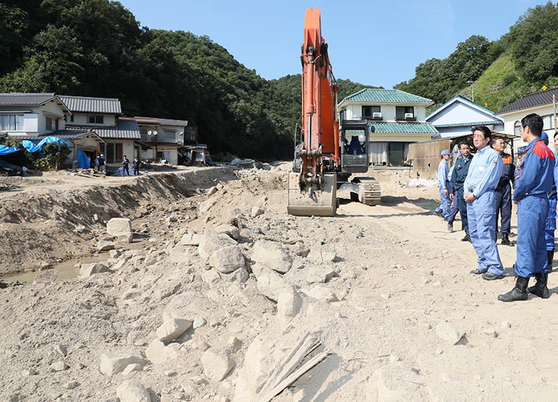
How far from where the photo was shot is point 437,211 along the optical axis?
10906mm

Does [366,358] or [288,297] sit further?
[288,297]

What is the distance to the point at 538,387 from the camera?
8.40ft

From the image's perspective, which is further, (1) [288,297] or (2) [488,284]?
(2) [488,284]

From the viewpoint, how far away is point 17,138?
69.9ft

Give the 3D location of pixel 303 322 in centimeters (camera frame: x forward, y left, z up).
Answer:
(341, -21, -103)

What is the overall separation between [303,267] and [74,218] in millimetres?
9189

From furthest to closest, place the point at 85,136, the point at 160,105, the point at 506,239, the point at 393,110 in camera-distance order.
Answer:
the point at 160,105, the point at 393,110, the point at 85,136, the point at 506,239

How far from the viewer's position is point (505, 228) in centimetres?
698

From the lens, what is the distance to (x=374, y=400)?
2.60 m

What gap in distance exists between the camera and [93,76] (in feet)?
131

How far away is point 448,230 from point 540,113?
1924 centimetres

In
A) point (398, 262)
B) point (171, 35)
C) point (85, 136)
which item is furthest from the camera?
point (171, 35)

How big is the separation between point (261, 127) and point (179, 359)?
5858 centimetres

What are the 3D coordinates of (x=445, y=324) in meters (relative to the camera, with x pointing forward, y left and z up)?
(3.27, -1.35, -1.00)

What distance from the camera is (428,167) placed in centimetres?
2142

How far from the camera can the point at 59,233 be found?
10.0m

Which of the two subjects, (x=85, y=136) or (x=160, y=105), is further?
(x=160, y=105)

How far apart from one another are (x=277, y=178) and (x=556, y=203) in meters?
19.3

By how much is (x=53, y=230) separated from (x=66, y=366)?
7563 mm

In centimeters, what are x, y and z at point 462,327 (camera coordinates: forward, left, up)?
(340, -155, -107)

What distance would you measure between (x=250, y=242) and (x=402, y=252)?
236 cm

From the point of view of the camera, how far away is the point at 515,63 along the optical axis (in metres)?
38.9
